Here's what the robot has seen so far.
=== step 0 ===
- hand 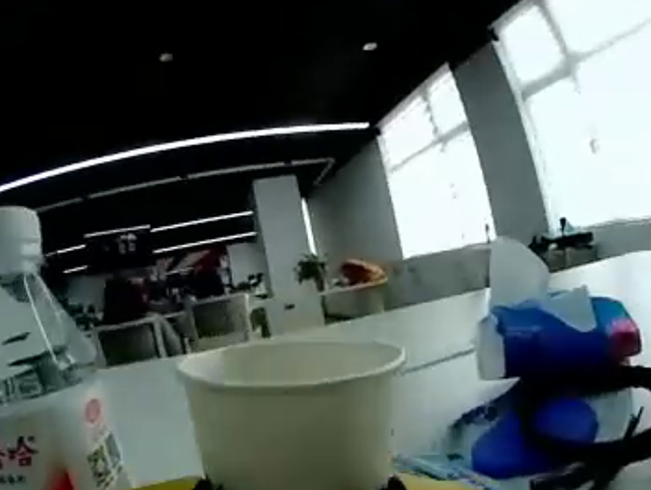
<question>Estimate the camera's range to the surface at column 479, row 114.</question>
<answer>Approximately 129.3 inches</answer>
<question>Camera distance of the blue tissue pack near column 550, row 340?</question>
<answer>Approximately 10.2 inches</answer>
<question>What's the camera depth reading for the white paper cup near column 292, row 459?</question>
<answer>Approximately 3.2 inches</answer>
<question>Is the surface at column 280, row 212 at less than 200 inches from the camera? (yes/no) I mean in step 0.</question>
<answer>No</answer>
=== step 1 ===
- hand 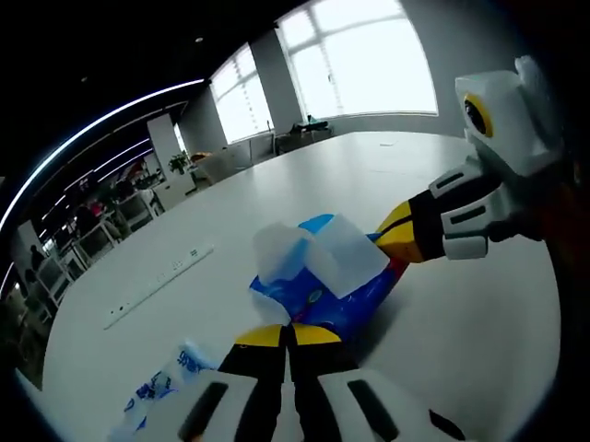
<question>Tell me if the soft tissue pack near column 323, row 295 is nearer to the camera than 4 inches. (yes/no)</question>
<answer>No</answer>
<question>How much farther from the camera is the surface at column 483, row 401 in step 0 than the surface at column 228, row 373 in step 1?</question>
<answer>10.2 inches</answer>
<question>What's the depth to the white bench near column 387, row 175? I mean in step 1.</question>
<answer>Approximately 18.4 inches</answer>
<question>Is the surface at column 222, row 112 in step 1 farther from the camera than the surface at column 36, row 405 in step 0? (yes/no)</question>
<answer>Yes</answer>
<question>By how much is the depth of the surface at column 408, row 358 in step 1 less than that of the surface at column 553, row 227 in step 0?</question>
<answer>99.7 inches</answer>
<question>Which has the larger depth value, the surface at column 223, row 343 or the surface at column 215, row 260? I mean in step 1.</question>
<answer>The surface at column 215, row 260</answer>
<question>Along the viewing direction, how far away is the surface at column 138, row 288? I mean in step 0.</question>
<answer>Approximately 91.6 inches</answer>
